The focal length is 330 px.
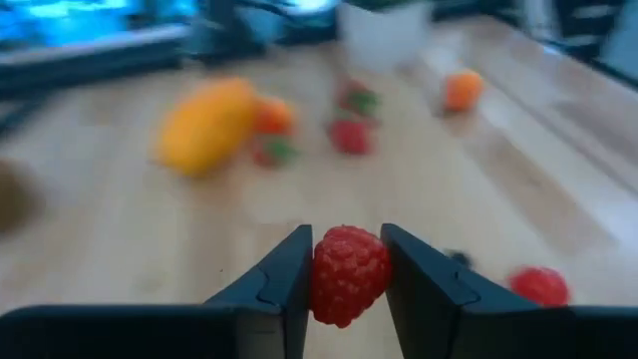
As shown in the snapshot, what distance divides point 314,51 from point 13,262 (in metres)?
0.360

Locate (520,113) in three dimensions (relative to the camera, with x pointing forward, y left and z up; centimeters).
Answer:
(28.3, -17.7, 5.8)

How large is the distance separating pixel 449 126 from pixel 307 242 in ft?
0.761

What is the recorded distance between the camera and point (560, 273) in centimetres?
17.5

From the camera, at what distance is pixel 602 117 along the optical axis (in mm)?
268

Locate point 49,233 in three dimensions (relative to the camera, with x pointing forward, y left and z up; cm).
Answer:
(23.5, 19.6, -3.9)

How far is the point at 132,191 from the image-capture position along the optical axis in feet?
0.849

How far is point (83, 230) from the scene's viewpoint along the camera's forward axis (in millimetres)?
234

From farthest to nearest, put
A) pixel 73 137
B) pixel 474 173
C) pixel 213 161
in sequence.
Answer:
pixel 73 137 > pixel 213 161 > pixel 474 173

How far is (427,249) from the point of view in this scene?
8.5cm

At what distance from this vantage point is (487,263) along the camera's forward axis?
0.603 feet

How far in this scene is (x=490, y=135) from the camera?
265mm

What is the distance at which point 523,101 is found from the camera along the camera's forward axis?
0.972ft

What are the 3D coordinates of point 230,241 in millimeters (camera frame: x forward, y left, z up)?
(213, 58, -41)

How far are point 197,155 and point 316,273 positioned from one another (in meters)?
0.189

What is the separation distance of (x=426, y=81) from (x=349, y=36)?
9.7 centimetres

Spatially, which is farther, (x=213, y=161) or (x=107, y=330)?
(x=213, y=161)

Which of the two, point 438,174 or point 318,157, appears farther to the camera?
point 318,157

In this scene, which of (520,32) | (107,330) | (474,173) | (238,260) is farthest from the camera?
(520,32)

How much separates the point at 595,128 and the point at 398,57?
0.627ft

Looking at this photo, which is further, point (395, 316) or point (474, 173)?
point (474, 173)

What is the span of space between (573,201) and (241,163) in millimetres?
240

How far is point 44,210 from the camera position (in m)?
0.254
